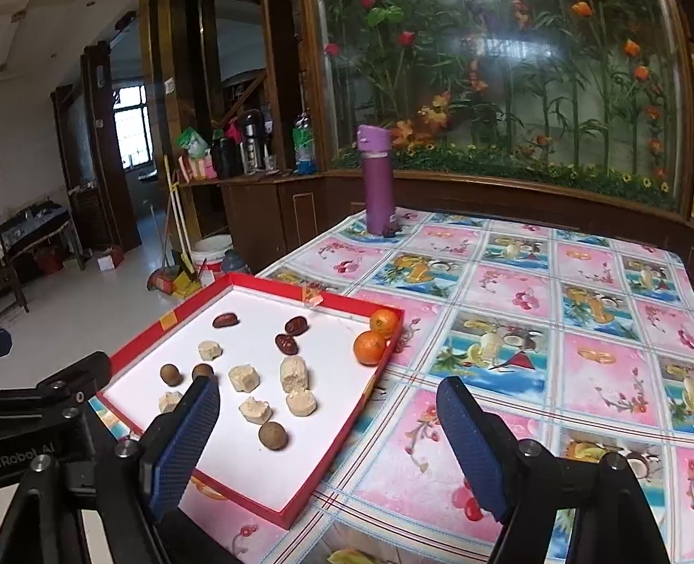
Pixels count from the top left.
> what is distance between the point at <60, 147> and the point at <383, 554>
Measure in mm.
Straight-line distance, the point at <60, 147> to the point at <383, 554>: 5341 mm.
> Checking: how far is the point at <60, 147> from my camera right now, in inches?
Looking through the camera, the point at <60, 147> is about 120.3 in away.
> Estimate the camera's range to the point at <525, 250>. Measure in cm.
Looking through the camera, the point at <525, 250> is about 54.9 cm away.
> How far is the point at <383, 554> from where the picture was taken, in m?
The depth of the point at <383, 554> is 0.157 m.
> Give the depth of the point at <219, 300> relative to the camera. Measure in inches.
The depth of the point at <219, 300> is 17.2 in.
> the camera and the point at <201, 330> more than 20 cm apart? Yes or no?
Yes.
